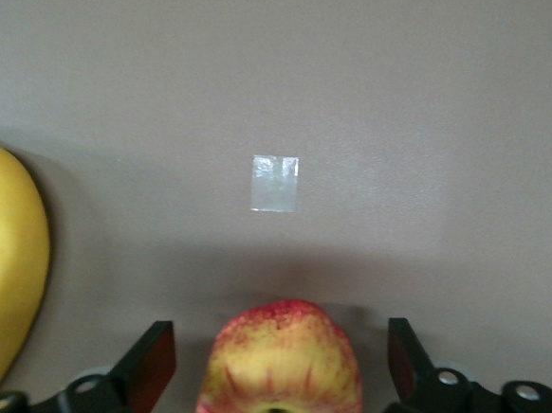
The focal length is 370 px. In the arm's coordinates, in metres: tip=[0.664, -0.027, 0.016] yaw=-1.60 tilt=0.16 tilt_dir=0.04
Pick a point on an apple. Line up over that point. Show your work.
Apple: pixel (282, 357)
Where the gripper would land: (283, 328)
Gap right in the picture ~ 0.001 m
Gap up in the picture ~ -0.005 m
Picture right, in the arm's axes = (cos(yaw), sin(yaw)) = (cos(-1.60), sin(-1.60)) = (-0.029, -1.000)
Picture up, in the arm's axes = (-sin(yaw), cos(yaw)) = (1.000, -0.029)
Move = gap right * picture right + gap up * picture up = 0.001 * (-0.029, -1.000) + (-0.005) * (1.000, -0.029) = (-0.005, -0.001) m
Target = tip + move = (0.664, -0.027) + (-0.005, -0.001) = (0.659, -0.028) m
Distance to move = sqrt((-0.005)**2 + (-0.001)**2) = 0.005 m
Lined up already (within 0.02 m)? 0.005 < 0.02, so yes
